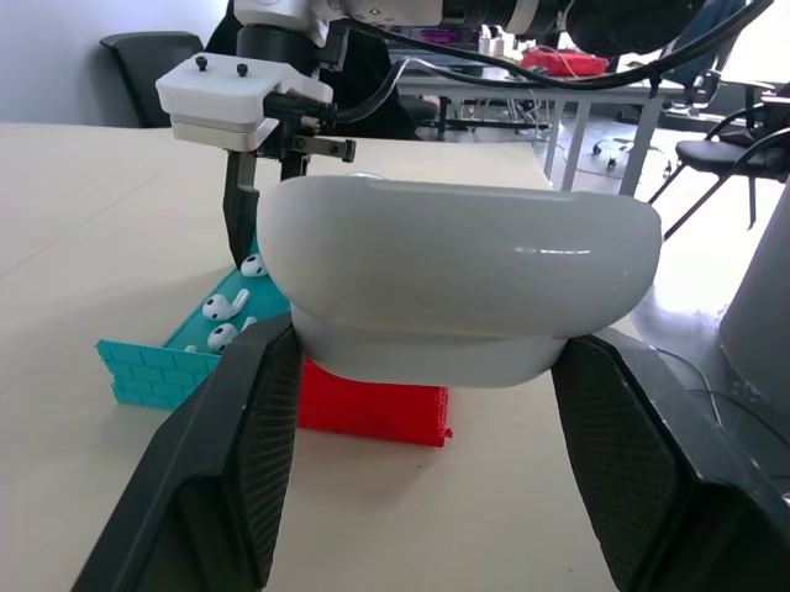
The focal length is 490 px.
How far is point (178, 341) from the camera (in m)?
0.258
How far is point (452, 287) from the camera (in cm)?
7.0
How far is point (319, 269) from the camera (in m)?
0.071
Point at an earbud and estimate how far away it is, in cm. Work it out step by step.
Position in the image: (217, 308)
Edge pixels: (203, 310), (244, 302)
Apparent span = sqrt((244 - 203)**2 + (310 - 302)**2) = 42 px
Actual span ~ 2.3 cm
Depth = focal length * actual span / apparent span = 490 * 2.3 / 42 = 26.8 cm
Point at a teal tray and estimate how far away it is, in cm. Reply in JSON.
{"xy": [152, 376], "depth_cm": 20.6}
